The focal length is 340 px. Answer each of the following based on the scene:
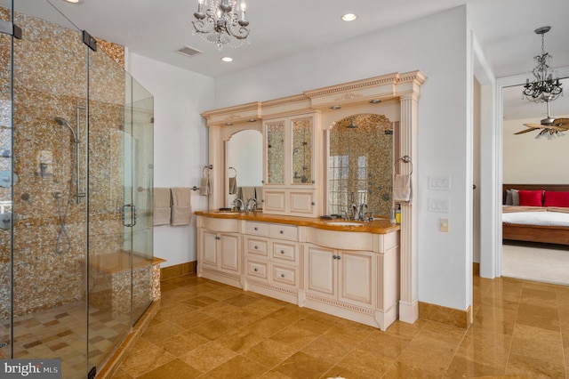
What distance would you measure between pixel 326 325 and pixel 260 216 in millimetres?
1424

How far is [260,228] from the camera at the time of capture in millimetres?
3824

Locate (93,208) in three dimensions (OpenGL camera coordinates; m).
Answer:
(-1.31, -0.13, -2.35)

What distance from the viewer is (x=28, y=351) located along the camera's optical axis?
1782mm

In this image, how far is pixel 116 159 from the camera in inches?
108

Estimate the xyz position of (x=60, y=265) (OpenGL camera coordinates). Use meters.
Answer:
(-1.42, -0.48, -2.17)

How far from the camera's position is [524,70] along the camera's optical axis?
178 inches

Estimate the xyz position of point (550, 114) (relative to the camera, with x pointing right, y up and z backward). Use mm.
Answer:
(6042, 1705, -7750)

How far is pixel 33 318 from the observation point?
6.41ft

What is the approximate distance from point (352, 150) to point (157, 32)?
240cm

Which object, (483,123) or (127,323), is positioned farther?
(483,123)

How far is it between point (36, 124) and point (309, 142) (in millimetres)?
2519

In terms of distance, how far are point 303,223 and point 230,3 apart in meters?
2.04

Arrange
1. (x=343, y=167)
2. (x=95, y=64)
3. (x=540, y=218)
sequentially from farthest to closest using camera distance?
(x=540, y=218) → (x=343, y=167) → (x=95, y=64)

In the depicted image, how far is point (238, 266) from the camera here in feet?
13.3

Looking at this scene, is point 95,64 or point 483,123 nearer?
point 95,64

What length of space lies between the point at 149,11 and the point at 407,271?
10.9 feet

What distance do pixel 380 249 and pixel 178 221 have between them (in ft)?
8.74

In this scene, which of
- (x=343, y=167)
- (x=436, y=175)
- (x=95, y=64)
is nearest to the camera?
(x=95, y=64)

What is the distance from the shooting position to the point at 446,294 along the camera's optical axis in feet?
9.95

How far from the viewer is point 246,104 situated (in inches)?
169

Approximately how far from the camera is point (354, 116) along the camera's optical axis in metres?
3.68

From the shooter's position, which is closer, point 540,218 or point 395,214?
point 395,214
